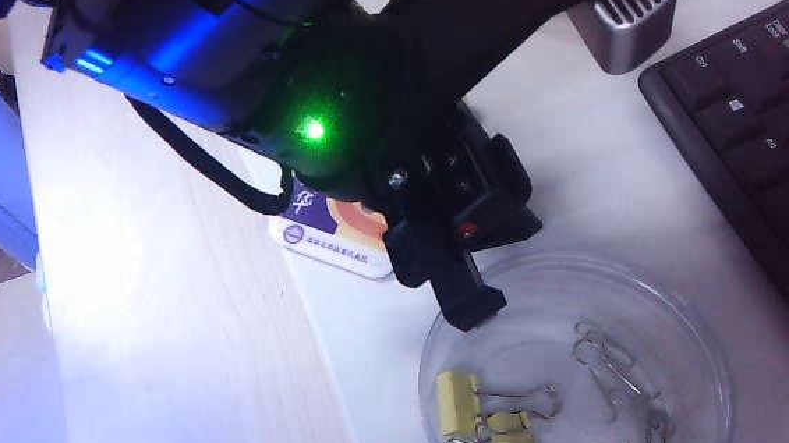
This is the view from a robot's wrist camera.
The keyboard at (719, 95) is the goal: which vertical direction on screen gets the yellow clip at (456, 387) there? up
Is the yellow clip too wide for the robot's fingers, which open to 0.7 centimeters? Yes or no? yes
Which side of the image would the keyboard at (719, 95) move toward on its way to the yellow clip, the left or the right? left
